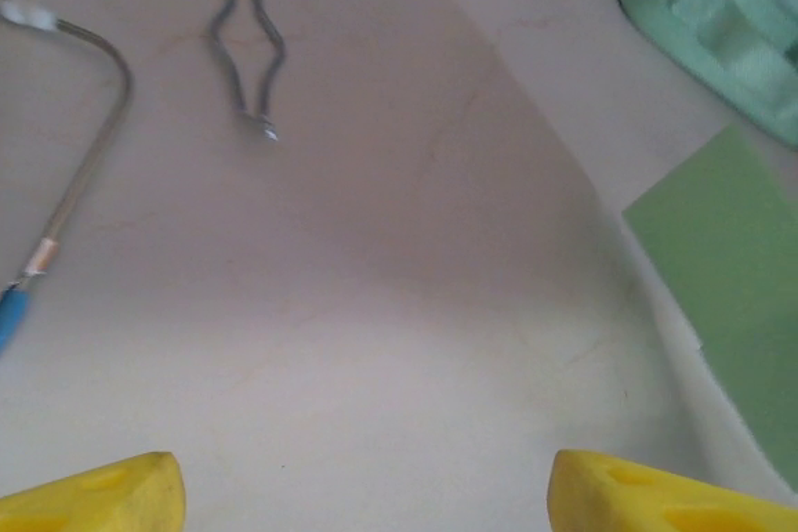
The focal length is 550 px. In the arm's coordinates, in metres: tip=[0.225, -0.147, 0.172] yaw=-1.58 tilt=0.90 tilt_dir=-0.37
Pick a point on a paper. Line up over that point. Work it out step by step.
Paper: at (729, 264)
Going straight down, the gripper lands at: (212, 487)
Error right in the image ≈ 0.262 m
Error up in the image ≈ 0.115 m
Image right, in the arm's axes = (cos(yaw), sin(yaw)) = (cos(-1.58), sin(-1.58)) = (-0.009, -1.000)
Image up, in the arm's axes = (-sin(yaw), cos(yaw)) = (1.000, -0.009)
Move = error right × image right + error up × image up = 0.262 × (-0.009, -1.000) + 0.115 × (1.000, -0.009) = (0.113, -0.263) m
New position = tip + move = (0.225, -0.147) + (0.113, -0.263) = (0.338, -0.410) m
Length of the move = √(0.113² + (-0.263)²) = 0.286 m
Lined up already (within 0.02 m)? 0.286 ≥ 0.02, so no
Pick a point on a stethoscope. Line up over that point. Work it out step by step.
Stethoscope: at (66, 195)
Going straight down, the gripper lands at: (212, 487)
Error right in the image ≈ -0.077 m
Error up in the image ≈ 0.122 m
Image right, in the arm's axes = (cos(yaw), sin(yaw)) = (cos(-1.58), sin(-1.58)) = (-0.009, -1.000)
Image up, in the arm's axes = (-sin(yaw), cos(yaw)) = (1.000, -0.009)
Move = error right × image right + error up × image up = -0.077 × (-0.009, -1.000) + 0.122 × (1.000, -0.009) = (0.123, 0.076) m
New position = tip + move = (0.225, -0.147) + (0.123, 0.076) = (0.348, -0.071) m
Length of the move = √(0.123² + 0.076²) = 0.145 m
Lined up already (within 0.02 m)? 0.145 ≥ 0.02, so no
